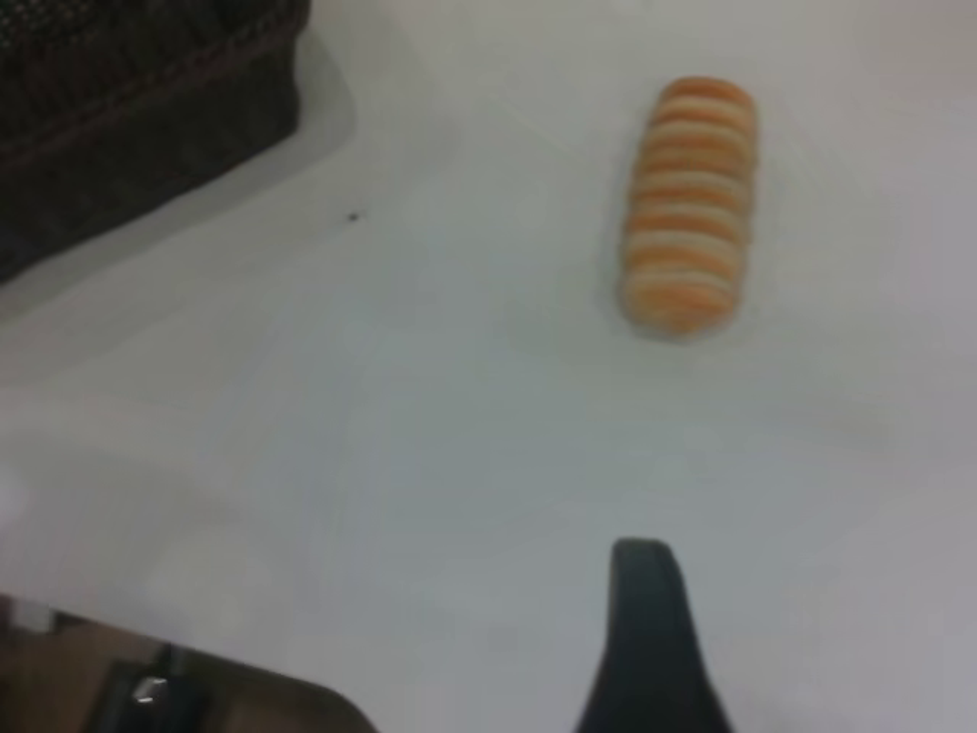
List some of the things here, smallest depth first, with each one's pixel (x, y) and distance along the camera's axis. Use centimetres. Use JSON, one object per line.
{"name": "dark brown woven basket", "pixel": [112, 110], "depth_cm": 44.7}
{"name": "orange striped bread", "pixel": [687, 229], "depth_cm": 45.7}

